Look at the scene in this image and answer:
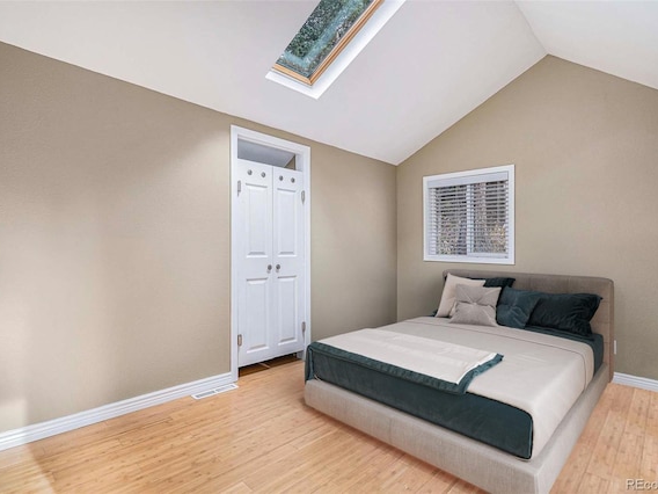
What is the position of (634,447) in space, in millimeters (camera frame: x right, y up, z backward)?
(1850, -1211, -2175)

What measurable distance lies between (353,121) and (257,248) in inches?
67.2

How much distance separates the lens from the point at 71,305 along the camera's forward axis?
2.43 metres

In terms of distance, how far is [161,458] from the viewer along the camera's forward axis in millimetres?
2091

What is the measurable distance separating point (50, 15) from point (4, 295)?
5.56 ft

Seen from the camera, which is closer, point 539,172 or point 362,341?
point 362,341

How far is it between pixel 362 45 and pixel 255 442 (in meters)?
3.13

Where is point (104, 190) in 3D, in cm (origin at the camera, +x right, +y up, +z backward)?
(-160, 40, -257)

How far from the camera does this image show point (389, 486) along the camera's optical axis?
6.04 feet

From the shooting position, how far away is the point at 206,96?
3.03m

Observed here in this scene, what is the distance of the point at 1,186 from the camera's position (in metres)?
2.19

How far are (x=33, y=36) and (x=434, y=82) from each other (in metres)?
3.24

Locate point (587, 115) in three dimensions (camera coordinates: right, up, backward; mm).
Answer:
(2522, 1280, -3498)

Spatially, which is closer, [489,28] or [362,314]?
[489,28]

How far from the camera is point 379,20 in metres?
2.95

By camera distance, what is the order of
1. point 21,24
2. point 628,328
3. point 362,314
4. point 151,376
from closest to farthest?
point 21,24, point 151,376, point 628,328, point 362,314

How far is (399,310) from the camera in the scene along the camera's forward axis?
16.5ft

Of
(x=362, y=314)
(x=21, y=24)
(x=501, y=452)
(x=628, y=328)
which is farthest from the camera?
(x=362, y=314)

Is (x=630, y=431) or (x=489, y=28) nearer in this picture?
(x=630, y=431)

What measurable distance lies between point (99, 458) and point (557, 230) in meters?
4.25

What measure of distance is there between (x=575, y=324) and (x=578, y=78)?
2.40 meters

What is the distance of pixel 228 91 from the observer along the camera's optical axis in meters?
3.03

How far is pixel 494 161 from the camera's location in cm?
411
